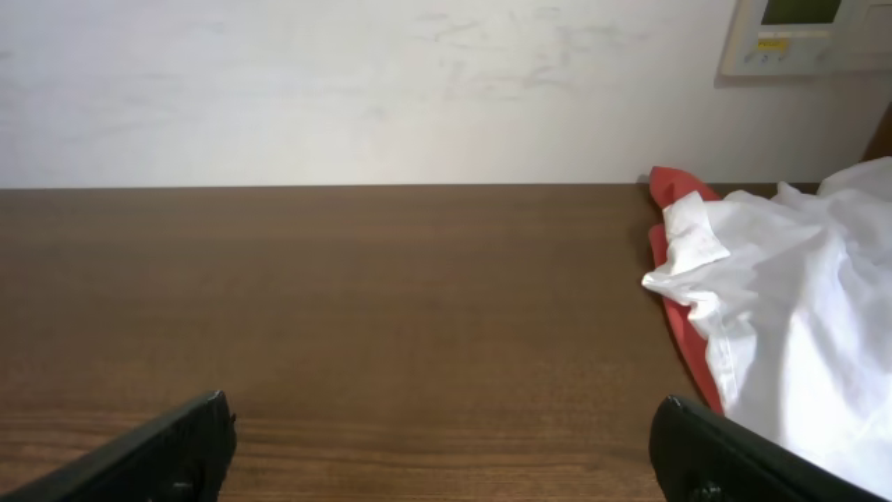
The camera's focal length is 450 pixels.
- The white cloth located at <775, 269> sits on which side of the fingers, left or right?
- Pretty sure it's right.
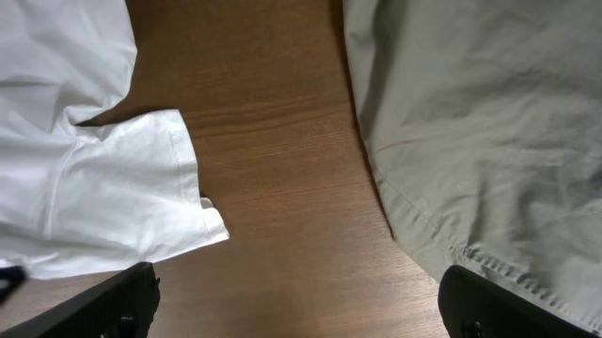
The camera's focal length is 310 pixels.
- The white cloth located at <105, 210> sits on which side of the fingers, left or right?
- Pretty sure it's left.
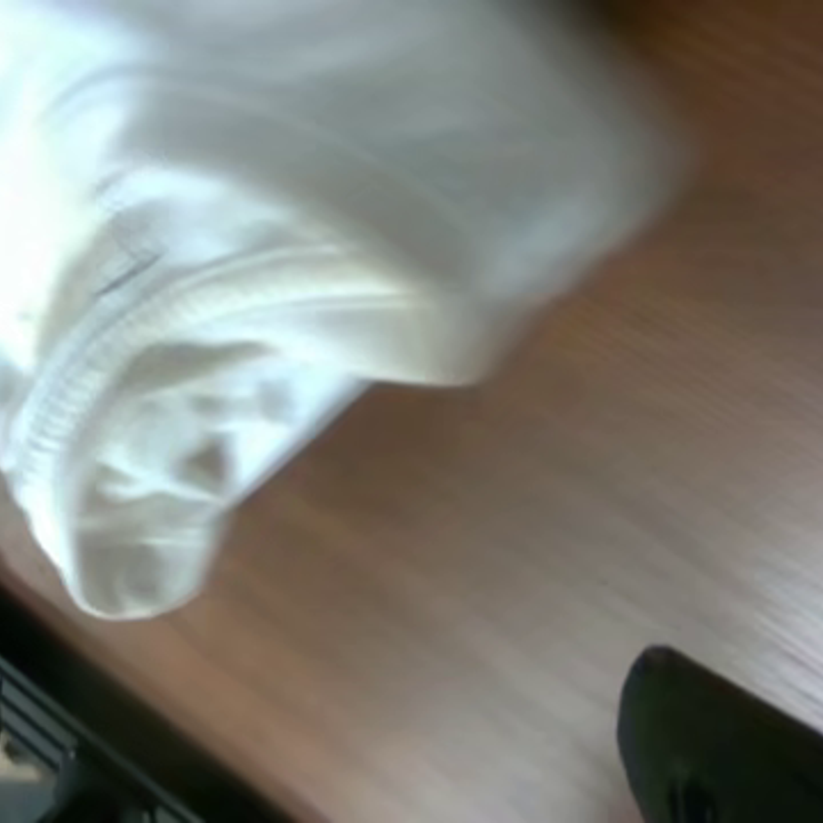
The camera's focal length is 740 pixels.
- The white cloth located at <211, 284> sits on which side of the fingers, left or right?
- Pretty sure it's left.
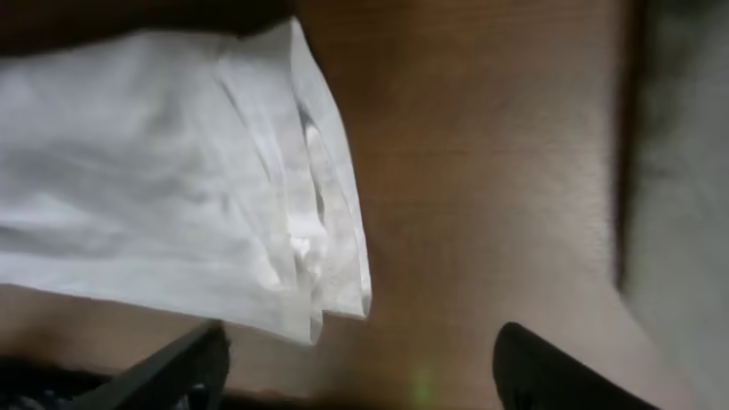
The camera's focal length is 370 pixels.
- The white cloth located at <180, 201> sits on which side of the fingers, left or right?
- Pretty sure it's left.
